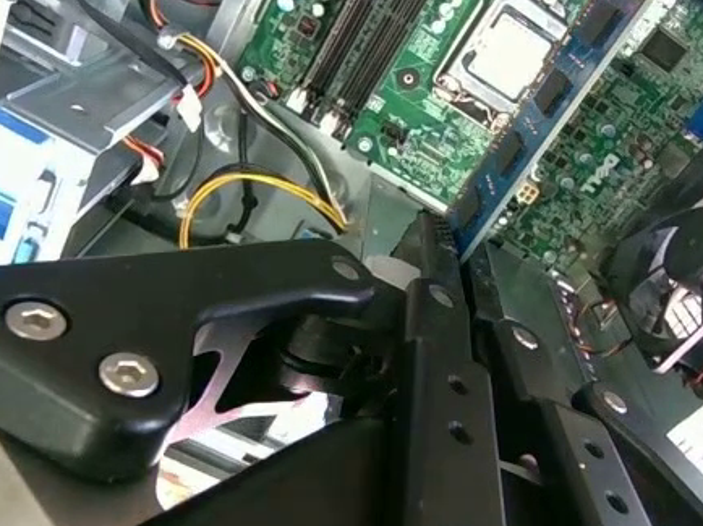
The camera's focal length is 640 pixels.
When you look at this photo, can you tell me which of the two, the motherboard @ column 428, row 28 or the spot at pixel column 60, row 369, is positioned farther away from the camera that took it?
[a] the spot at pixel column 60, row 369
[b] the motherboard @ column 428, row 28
[b] the motherboard @ column 428, row 28

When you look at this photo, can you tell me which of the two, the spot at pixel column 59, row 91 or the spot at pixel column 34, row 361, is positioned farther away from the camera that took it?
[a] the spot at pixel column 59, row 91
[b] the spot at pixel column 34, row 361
[a] the spot at pixel column 59, row 91

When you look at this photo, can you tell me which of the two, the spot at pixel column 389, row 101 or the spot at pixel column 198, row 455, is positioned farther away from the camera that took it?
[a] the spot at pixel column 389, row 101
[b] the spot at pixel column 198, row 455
[a] the spot at pixel column 389, row 101

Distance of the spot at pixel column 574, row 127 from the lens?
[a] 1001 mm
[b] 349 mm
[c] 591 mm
[b] 349 mm

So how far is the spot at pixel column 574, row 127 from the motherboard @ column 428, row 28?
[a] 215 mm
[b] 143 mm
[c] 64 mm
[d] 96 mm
[d] 96 mm

